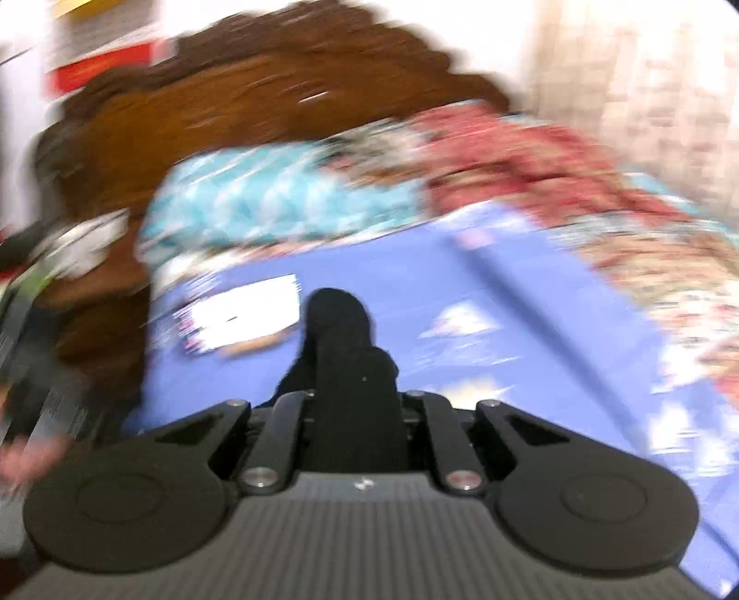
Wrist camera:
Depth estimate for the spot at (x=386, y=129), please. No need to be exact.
Depth: 36 in.
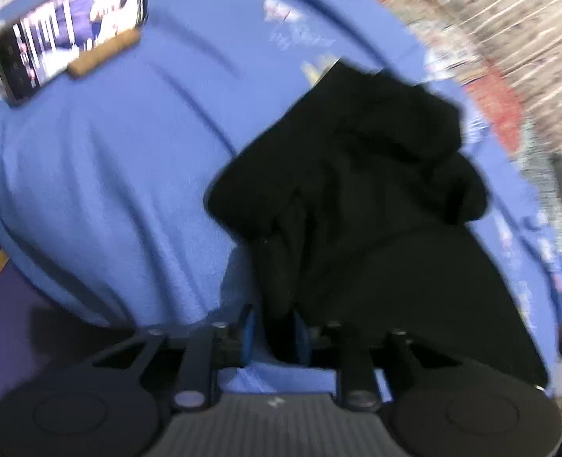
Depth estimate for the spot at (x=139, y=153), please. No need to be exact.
Depth: 7 in.
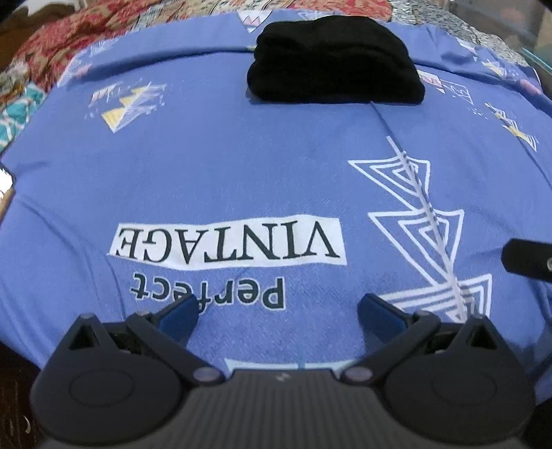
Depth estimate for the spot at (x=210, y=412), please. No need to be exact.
Depth: 2 in.
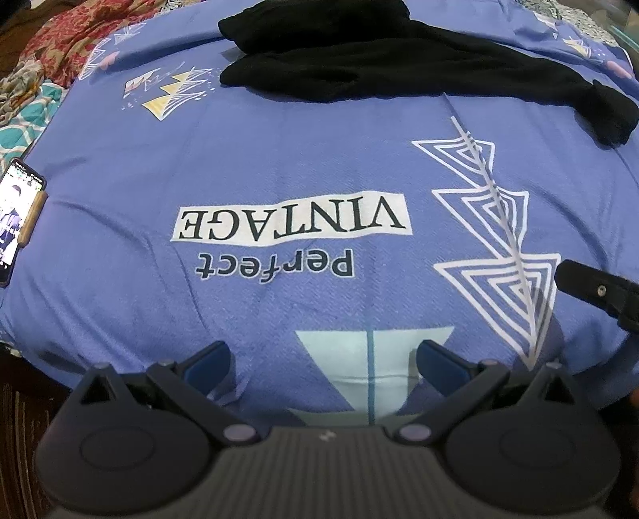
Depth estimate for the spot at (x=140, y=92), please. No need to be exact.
Depth: 13 in.
